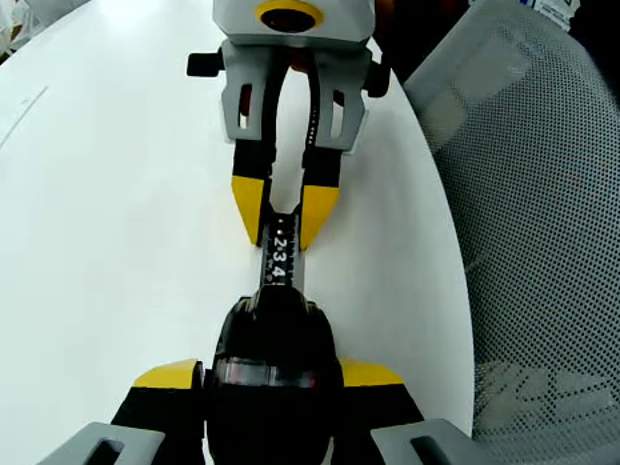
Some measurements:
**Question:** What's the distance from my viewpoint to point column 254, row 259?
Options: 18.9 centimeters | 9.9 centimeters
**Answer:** 18.9 centimeters

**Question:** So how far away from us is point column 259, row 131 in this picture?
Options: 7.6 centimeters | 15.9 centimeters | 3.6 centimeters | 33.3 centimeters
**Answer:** 15.9 centimeters

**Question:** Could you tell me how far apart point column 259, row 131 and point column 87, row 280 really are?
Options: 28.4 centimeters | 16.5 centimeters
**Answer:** 16.5 centimeters

